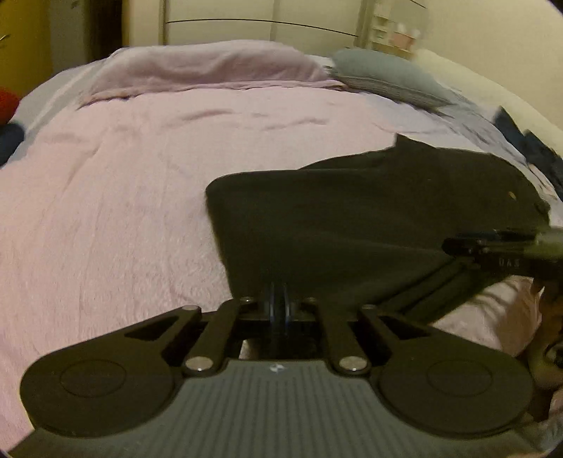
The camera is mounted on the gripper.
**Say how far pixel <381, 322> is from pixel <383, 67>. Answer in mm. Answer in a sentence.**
Taking depth into account, pixel <381, 322> and pixel <383, 67> are 801mm apart.

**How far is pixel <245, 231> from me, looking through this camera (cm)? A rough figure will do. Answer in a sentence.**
Pixel <245, 231> sits 19cm from the camera.

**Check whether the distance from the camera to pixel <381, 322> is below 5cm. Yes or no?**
no

